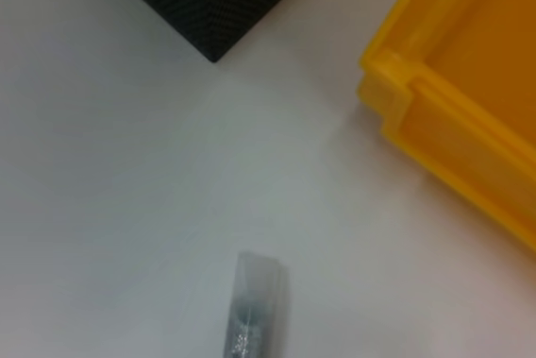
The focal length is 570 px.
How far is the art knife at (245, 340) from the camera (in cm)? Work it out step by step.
Real size ≈ 1.5 cm
Endpoints: (225, 337), (269, 344)
Size in the image = √((269 - 225)² + (344 - 337)²) = 45 px
Depth = focal length · real size / size in the image = 570 · 1.5 / 45 = 19.0 cm
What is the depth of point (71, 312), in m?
0.20
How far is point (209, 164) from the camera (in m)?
0.21
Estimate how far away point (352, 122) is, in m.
0.21
